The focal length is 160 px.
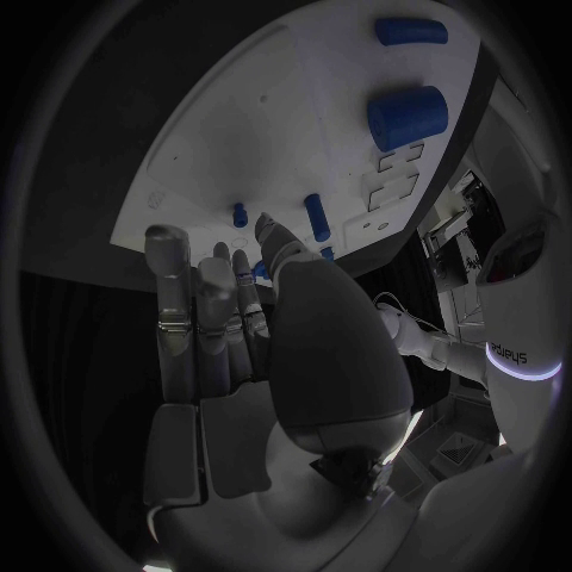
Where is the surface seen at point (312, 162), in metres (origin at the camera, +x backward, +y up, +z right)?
(-0.110, 0.077, 0.024)

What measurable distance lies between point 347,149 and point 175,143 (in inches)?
5.20

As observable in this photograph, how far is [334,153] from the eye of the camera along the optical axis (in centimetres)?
11.7

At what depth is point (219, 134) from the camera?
7.2 centimetres

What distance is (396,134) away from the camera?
2.82 inches

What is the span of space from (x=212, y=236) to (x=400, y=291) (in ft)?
5.179

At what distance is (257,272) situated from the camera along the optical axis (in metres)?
0.285

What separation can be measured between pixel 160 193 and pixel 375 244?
44.4cm

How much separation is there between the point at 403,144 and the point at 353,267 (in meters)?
0.472

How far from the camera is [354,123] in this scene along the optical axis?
9.2 centimetres

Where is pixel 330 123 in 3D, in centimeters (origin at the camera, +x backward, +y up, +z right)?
(-9.2, 9.5, 3.6)

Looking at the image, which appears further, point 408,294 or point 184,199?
point 408,294

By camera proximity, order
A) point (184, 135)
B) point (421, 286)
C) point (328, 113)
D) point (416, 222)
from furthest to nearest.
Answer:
point (421, 286)
point (416, 222)
point (328, 113)
point (184, 135)

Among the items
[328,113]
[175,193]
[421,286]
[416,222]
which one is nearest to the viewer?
[328,113]

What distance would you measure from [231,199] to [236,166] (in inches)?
1.15

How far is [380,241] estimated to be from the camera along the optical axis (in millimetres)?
365

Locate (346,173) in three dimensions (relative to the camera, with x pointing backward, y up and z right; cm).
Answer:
(-14.1, 9.2, 6.5)

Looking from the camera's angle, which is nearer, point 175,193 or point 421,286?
point 175,193

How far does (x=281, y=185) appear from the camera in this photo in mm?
124

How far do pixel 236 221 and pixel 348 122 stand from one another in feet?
0.364

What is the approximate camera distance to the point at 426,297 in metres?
1.115

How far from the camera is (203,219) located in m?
0.146

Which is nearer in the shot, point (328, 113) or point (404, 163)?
point (328, 113)
